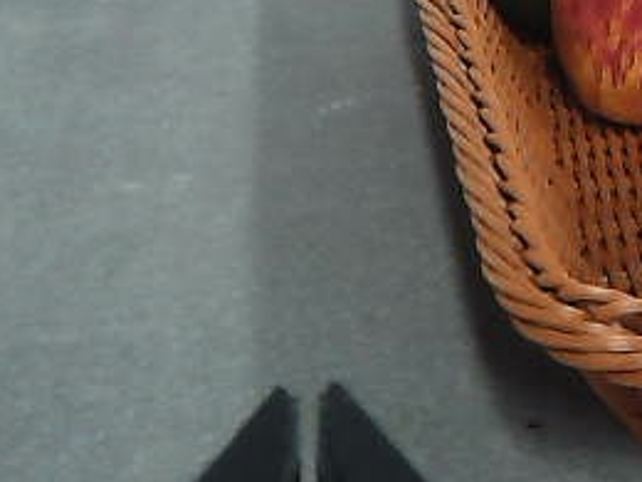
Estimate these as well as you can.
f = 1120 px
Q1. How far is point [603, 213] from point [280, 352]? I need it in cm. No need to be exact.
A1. ~10 centimeters.

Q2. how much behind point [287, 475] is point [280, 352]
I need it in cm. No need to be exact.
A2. ~20 centimeters.

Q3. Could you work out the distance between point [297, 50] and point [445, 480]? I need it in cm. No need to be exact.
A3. ~22 centimeters.

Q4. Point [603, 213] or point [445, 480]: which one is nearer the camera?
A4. Point [445, 480].

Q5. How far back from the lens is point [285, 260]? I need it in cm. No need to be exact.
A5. ~33 centimeters.

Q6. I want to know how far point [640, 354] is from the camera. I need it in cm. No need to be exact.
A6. ~21 centimeters.

